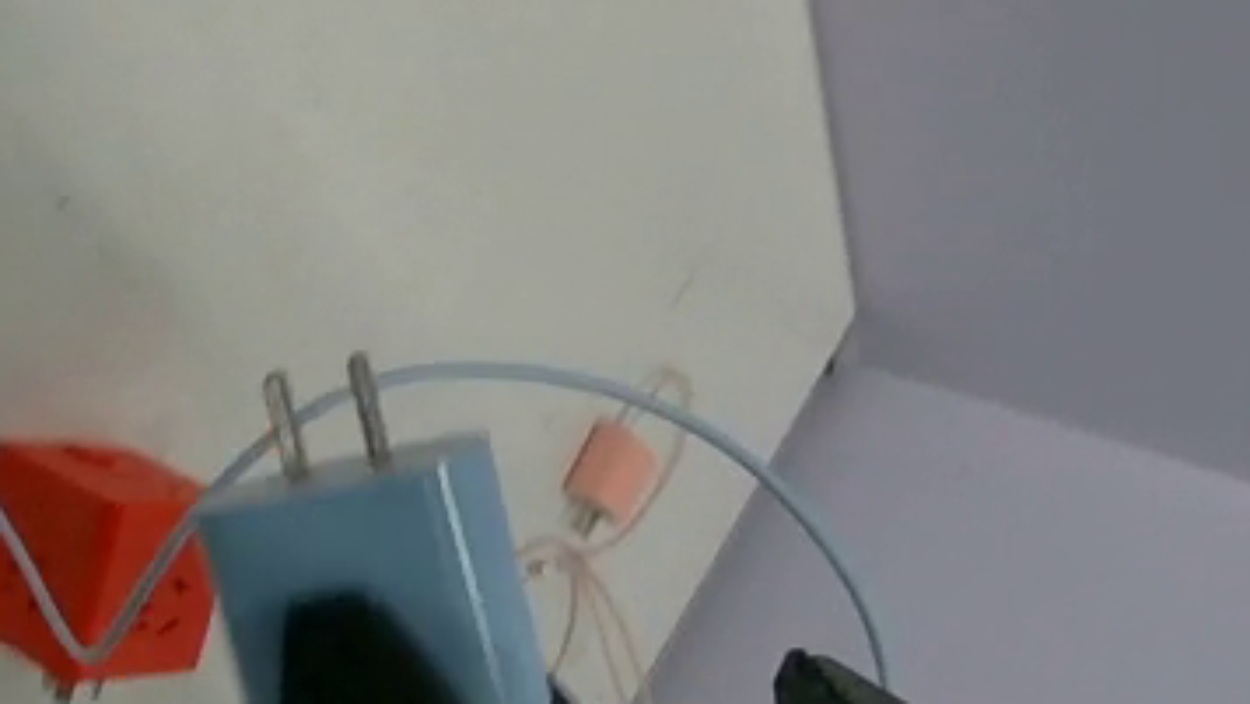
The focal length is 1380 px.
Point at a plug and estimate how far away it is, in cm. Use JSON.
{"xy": [400, 523], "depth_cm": 17.8}
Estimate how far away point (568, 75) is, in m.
0.607
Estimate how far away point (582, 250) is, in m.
0.668
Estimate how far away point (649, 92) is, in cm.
66.7
